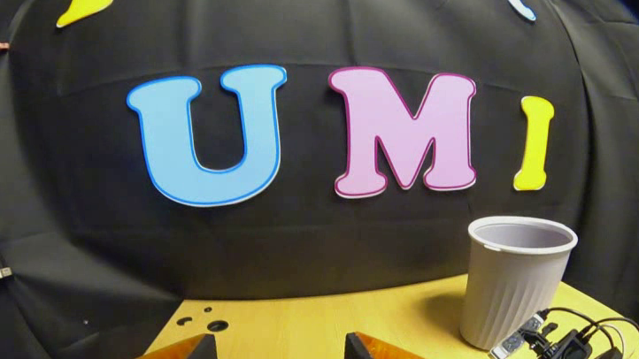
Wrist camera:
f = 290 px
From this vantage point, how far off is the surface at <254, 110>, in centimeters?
49.8
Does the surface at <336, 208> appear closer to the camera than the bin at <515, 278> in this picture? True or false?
False
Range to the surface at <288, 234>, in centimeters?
57.3
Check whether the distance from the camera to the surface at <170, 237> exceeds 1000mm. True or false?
False
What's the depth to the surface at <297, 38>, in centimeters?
48.4
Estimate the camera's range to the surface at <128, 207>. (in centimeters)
50.6
